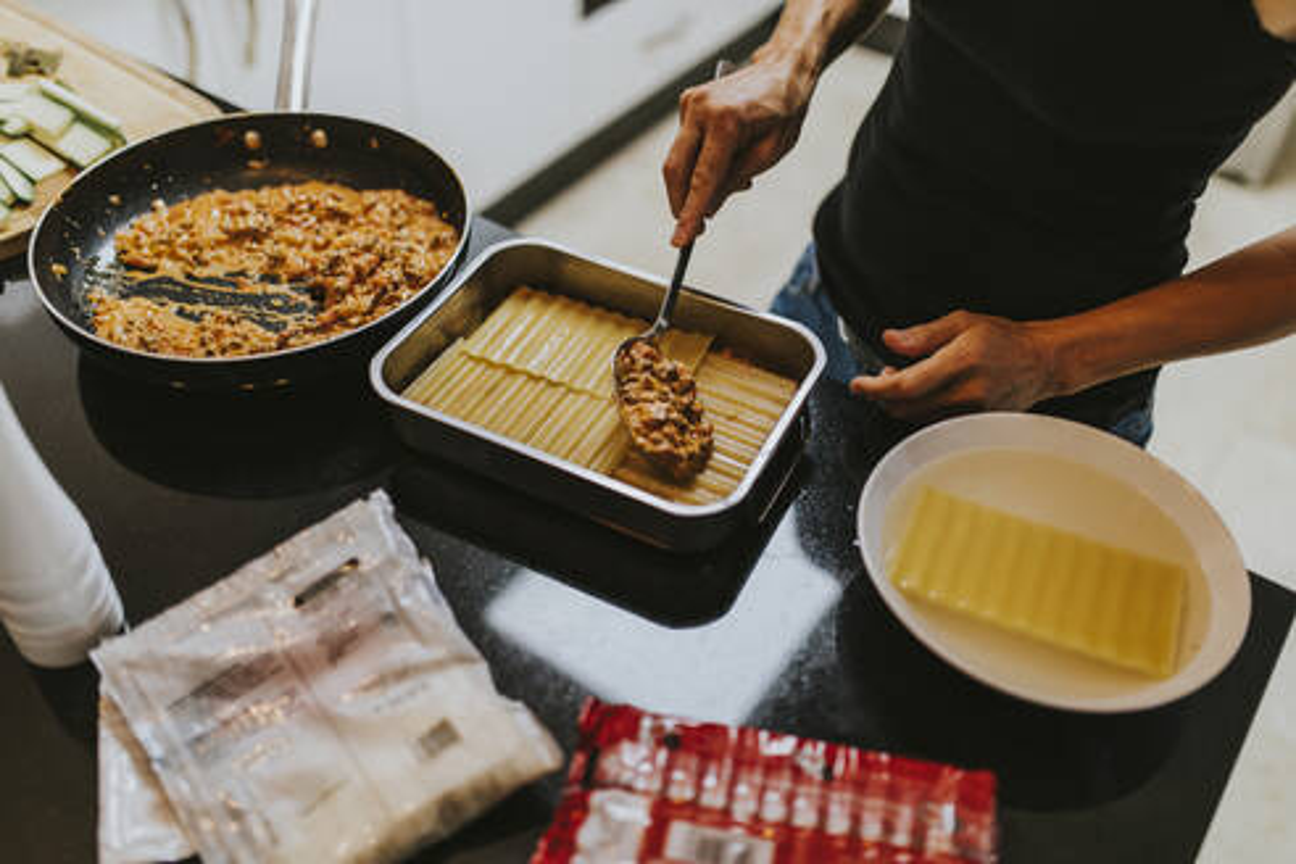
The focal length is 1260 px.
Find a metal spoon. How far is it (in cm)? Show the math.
Position in the image: (665, 301)
Endpoints: (622, 420), (736, 67)
Size in the image = √((736 - 622)² + (420 - 67)²) = 371 px
Real size ≈ 24.8 cm
Depth = focal length · real size / size in the image = 1260 · 24.8 / 371 = 84.2 cm
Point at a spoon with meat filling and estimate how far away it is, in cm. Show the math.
Position in the image: (665, 388)
Endpoints: (659, 467), (723, 61)
Size in the image = √((723 - 659)² + (467 - 61)²) = 411 px
Real size ≈ 25.6 cm
Depth = focal length · real size / size in the image = 1260 · 25.6 / 411 = 78.5 cm
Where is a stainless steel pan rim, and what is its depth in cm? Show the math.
Position in the image: (565, 464)
Endpoints: (380, 349), (786, 433)
Size in the image = √((786 - 380)² + (433 - 349)²) = 415 px
Real size ≈ 25.0 cm
Depth = focal length · real size / size in the image = 1260 · 25.0 / 415 = 75.9 cm
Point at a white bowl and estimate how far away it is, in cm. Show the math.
Position in the image: (1081, 507)
Endpoints: (878, 464), (1244, 633)
Size in the image = √((1244 - 878)² + (633 - 464)²) = 403 px
Real size ≈ 24.1 cm
Depth = focal length · real size / size in the image = 1260 · 24.1 / 403 = 75.3 cm
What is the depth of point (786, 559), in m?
0.771
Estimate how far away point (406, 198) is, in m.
0.976
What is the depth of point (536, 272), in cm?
89.7
